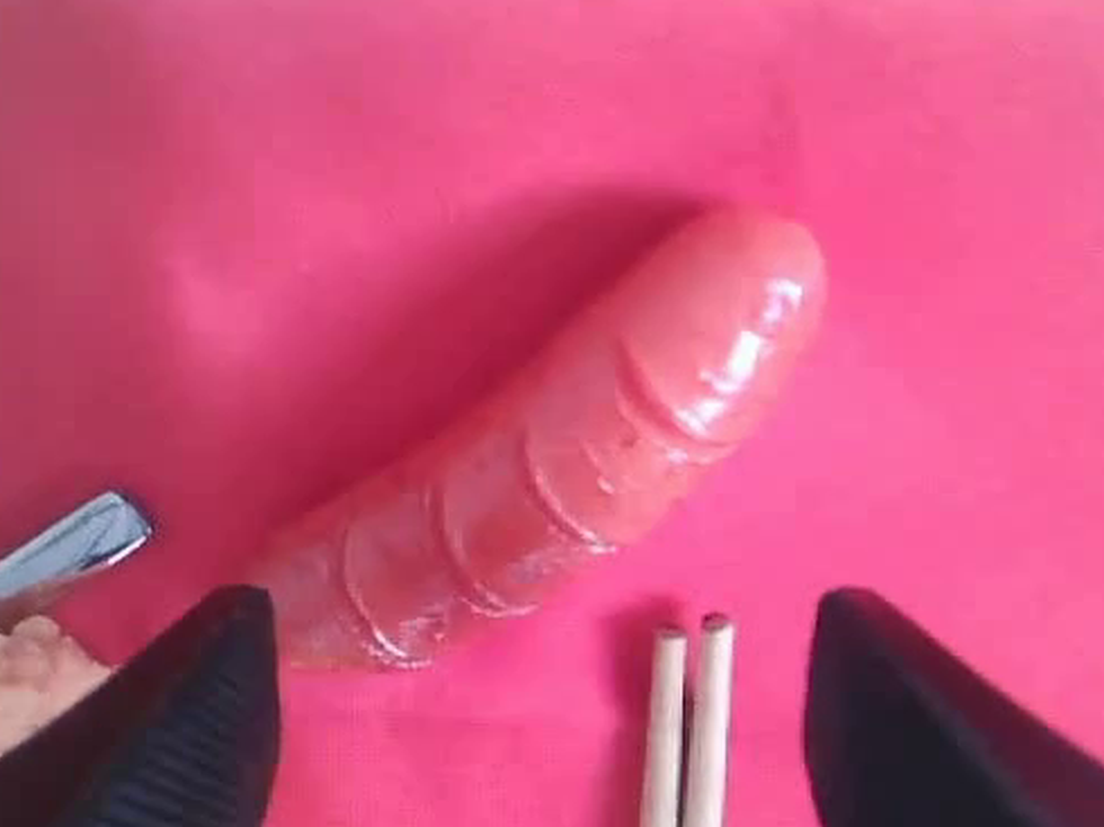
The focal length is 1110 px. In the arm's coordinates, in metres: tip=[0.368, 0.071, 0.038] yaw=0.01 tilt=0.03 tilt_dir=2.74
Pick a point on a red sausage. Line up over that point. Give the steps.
Red sausage: pixel (566, 465)
Where the gripper would land: (554, 557)
Gap right in the picture ~ 0.001 m
Gap up in the picture ~ 0.012 m
Picture right, in the arm's axes = (cos(yaw), sin(yaw)) = (cos(0.01), sin(0.01)) = (1.000, 0.010)
Picture up, in the arm's axes = (-sin(yaw), cos(yaw)) = (-0.010, 1.000)
Move = gap right * picture right + gap up * picture up = 0.001 * (1.000, 0.010) + 0.012 * (-0.010, 1.000) = (0.001, 0.012) m
Target = tip + move = (0.368, 0.071) + (0.001, 0.012) = (0.369, 0.083) m
Length of the move = sqrt(0.001**2 + 0.012**2) = 0.012 m
Lined up to begin with (within 0.02 m)? 0.012 < 0.02, so yes
